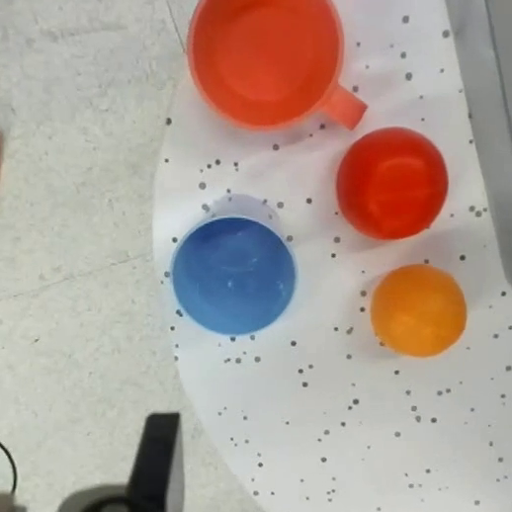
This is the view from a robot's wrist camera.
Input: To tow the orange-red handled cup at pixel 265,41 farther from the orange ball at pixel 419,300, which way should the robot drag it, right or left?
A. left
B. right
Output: A
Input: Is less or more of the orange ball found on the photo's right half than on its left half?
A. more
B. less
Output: A
